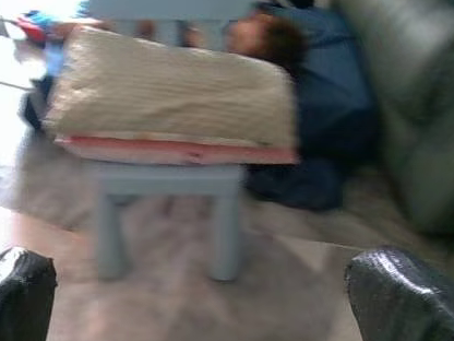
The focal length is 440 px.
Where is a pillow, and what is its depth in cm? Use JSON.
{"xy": [128, 89], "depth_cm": 75.7}
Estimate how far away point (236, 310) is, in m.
0.91
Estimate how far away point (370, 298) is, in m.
0.09
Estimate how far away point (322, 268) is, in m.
0.98
